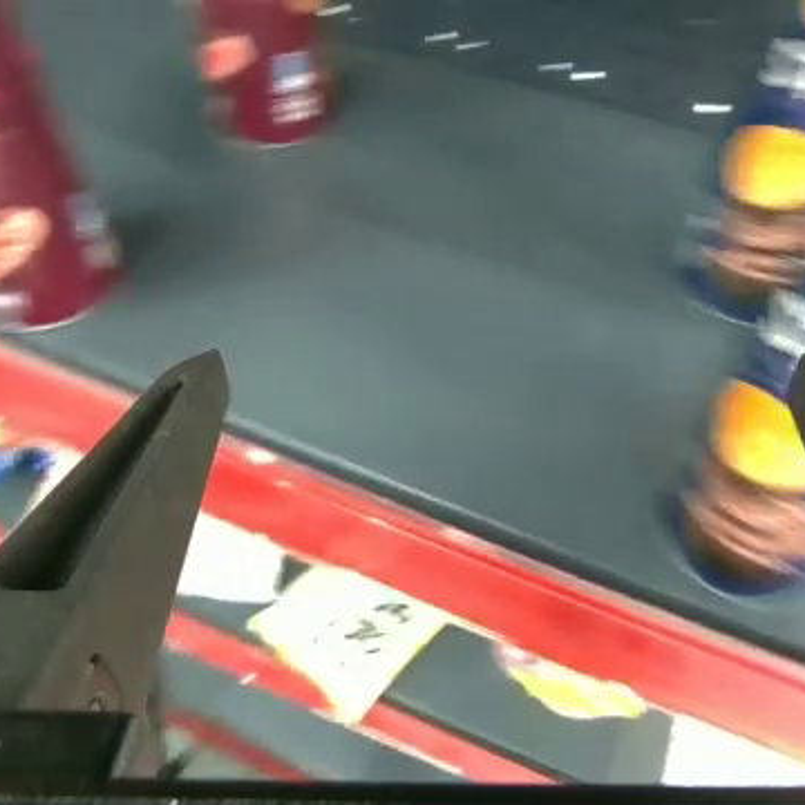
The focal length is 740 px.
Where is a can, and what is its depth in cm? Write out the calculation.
Location: (260, 54)
Edge pixels: (200, 72), (327, 72)
Apparent span = 327 - 200 = 127 px
Real span ~ 6.4 cm
Depth = focal length * real span / apparent span = 740 * 6.4 / 127 = 37.3 cm
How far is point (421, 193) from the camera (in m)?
0.38
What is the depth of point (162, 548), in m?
0.10
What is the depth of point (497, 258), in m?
0.36
